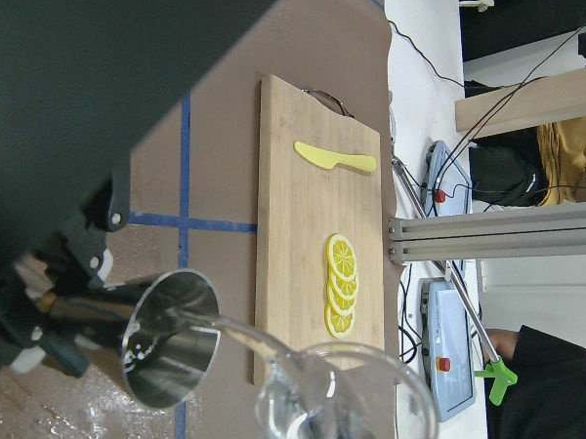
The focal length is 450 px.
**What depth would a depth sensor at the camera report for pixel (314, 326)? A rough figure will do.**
The camera is separated from pixel (314, 326) by 51 centimeters.

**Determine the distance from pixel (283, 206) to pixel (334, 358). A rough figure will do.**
Pixel (283, 206) and pixel (334, 358) sit about 35 centimeters from each other.

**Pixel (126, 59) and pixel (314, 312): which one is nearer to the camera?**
Of pixel (126, 59) and pixel (314, 312), the lower depth value goes to pixel (126, 59).

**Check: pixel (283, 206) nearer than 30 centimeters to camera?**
no

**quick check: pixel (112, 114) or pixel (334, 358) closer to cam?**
Of pixel (112, 114) and pixel (334, 358), the one in front from the camera's view is pixel (112, 114).

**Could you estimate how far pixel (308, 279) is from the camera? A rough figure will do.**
In camera coordinates, pixel (308, 279) has a depth of 51 centimeters.

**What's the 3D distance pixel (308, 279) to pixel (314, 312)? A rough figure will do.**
Pixel (308, 279) and pixel (314, 312) sit about 4 centimeters from each other.

